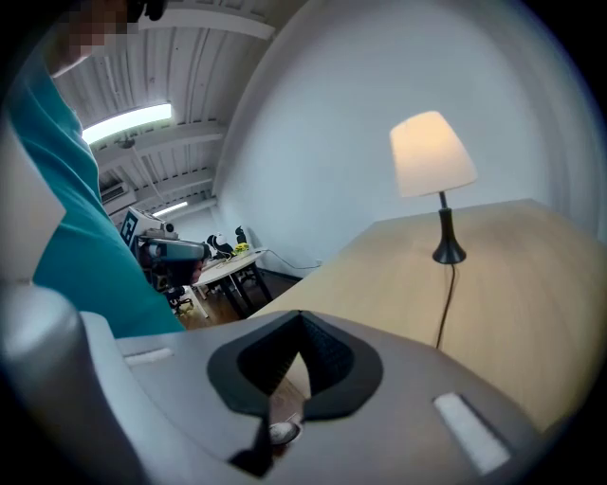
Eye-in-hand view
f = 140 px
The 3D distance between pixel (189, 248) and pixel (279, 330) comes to 22 centimetres.
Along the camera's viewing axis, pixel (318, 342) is 8 centimetres out.
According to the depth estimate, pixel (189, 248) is 20 centimetres from the camera.
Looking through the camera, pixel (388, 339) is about 6 centimetres away.
